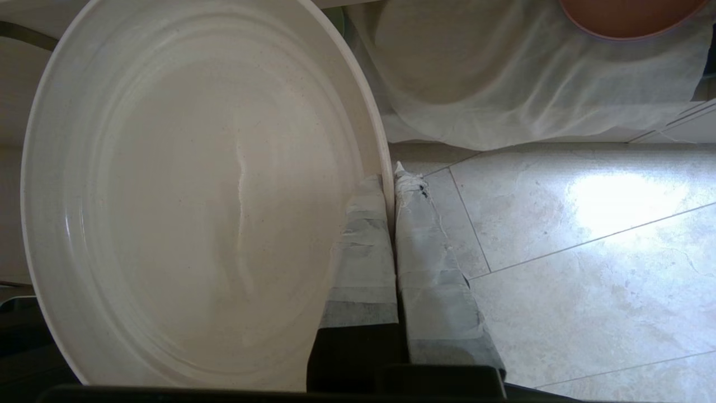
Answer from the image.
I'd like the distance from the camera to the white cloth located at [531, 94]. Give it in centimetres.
Approx. 57.8 cm.

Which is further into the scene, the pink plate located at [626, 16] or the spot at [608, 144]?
The spot at [608, 144].

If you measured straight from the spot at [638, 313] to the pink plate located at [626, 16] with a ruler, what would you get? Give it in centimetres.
Approx. 74.3 cm.

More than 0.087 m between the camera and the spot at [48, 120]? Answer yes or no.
Yes.

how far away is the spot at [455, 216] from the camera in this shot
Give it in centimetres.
Approx. 105.6 cm.

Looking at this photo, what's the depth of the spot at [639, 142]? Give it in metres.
Approx. 0.860 m.

